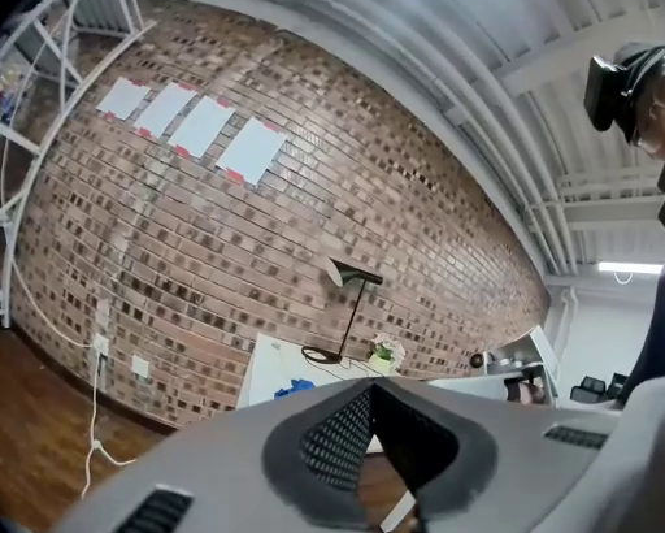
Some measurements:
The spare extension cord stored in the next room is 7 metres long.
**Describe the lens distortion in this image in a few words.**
Strong wide-angle, fisheye-like curvature

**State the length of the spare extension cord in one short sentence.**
The spare extension cord is 7 metres long.

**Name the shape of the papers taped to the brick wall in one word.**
Rectangular

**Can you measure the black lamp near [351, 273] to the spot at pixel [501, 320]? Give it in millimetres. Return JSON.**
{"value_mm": 1845}

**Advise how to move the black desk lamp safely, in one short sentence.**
Hold it by its stem or base and keep its cord from snagging.

